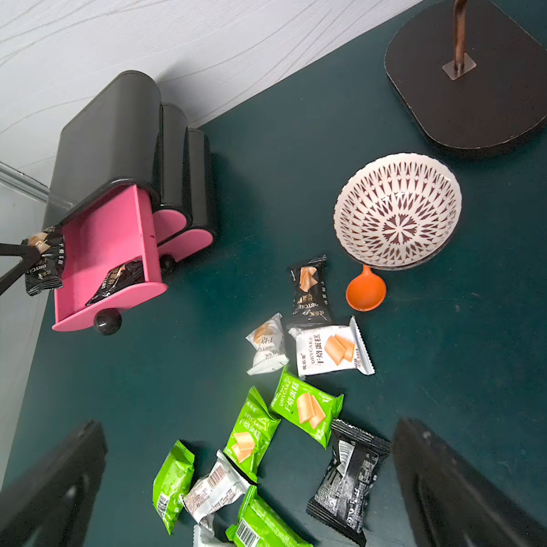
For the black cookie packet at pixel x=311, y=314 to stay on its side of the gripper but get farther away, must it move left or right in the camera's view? right
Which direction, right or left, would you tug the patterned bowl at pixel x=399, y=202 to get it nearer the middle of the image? left
